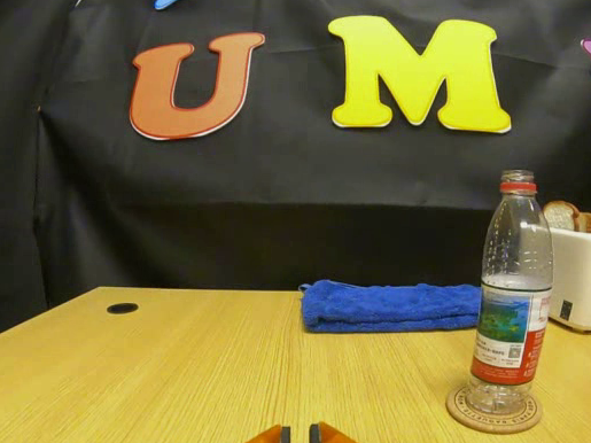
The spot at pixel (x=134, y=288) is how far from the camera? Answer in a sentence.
The distance between the lens and the spot at pixel (x=134, y=288) is 27.5 inches.

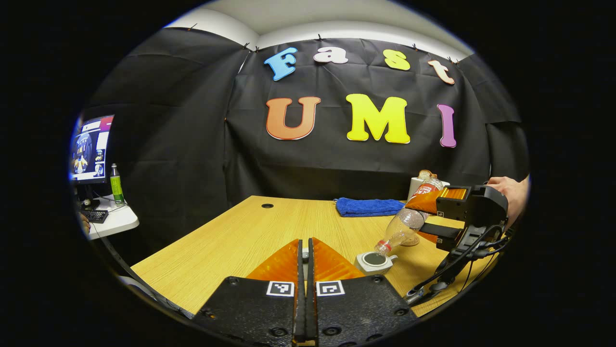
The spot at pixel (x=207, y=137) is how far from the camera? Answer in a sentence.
The distance between the lens and the spot at pixel (x=207, y=137) is 27.9 inches.

